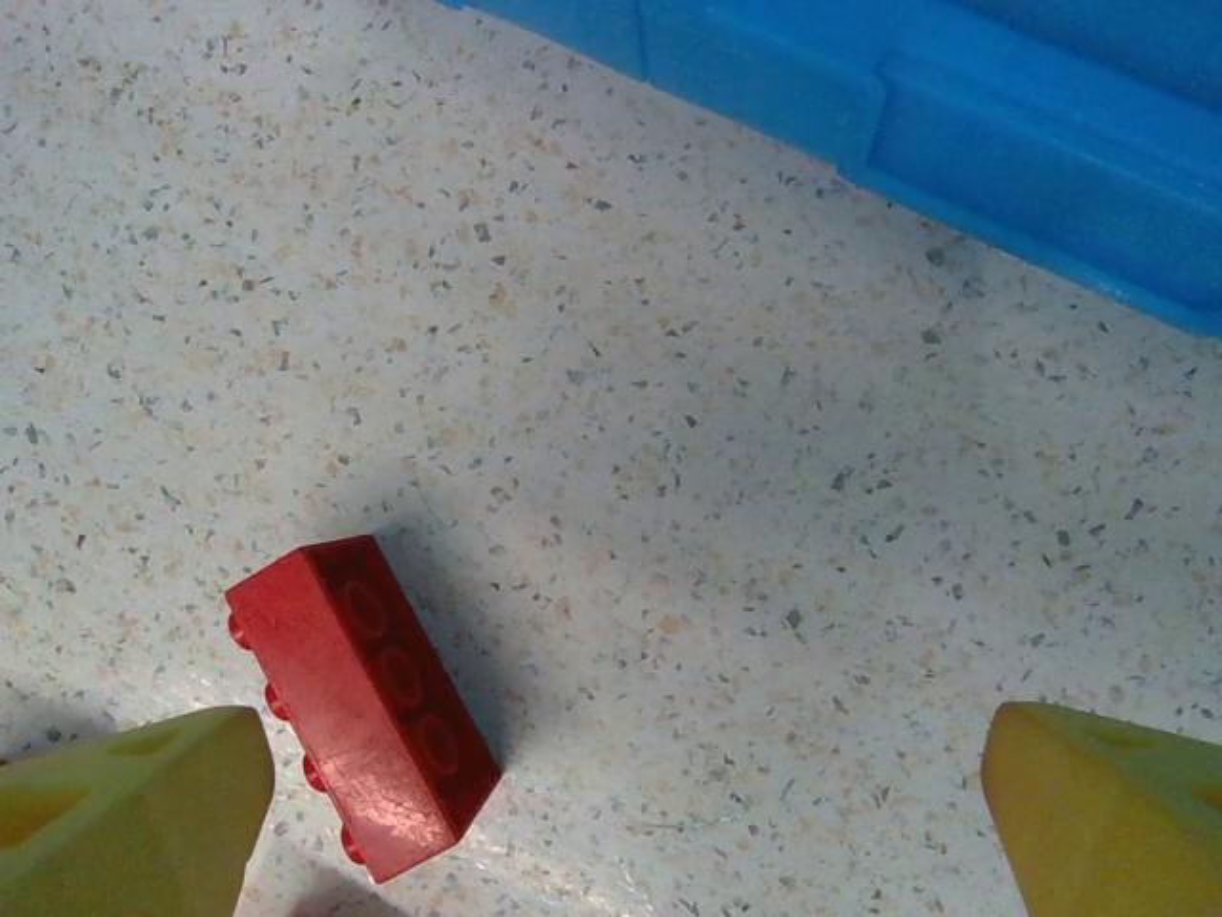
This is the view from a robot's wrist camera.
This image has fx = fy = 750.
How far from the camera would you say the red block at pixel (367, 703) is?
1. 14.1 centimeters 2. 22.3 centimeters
1. 14.1 centimeters
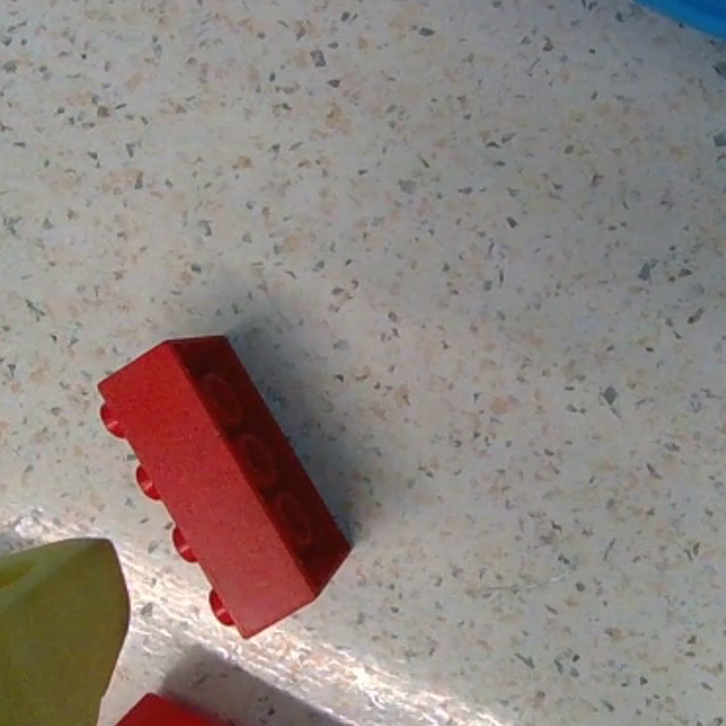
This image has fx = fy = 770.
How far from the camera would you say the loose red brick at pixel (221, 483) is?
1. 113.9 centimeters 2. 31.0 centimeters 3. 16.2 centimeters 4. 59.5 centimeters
3. 16.2 centimeters
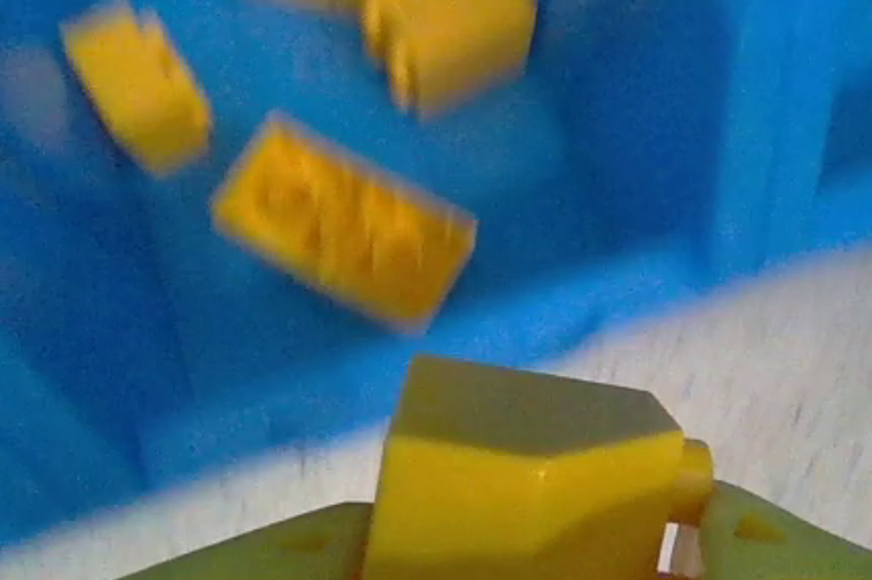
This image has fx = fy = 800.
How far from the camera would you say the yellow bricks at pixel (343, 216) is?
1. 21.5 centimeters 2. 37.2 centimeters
1. 21.5 centimeters
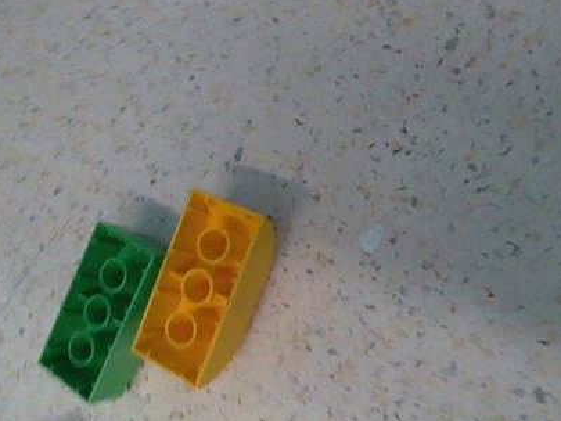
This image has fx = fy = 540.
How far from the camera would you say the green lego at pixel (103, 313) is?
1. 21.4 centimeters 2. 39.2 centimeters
1. 21.4 centimeters
